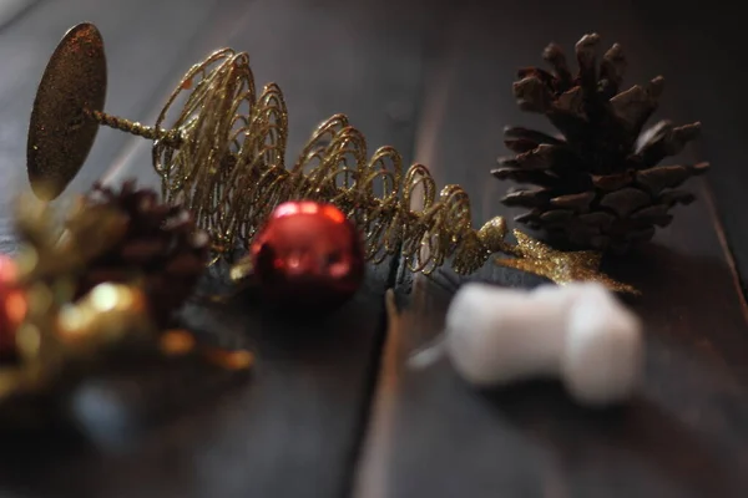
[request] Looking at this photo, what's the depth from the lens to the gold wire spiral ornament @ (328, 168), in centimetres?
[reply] Maybe 33.9 cm.
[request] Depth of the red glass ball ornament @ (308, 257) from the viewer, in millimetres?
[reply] I'd estimate 312 mm.
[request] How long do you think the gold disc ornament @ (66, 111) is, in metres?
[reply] Estimated 0.043 m.
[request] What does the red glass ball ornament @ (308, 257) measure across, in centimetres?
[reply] Close to 2.5 cm.
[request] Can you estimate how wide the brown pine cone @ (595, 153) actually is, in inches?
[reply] I'd estimate 2.1 in.
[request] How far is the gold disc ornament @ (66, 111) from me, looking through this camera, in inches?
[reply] It's roughly 13.3 in from the lens.
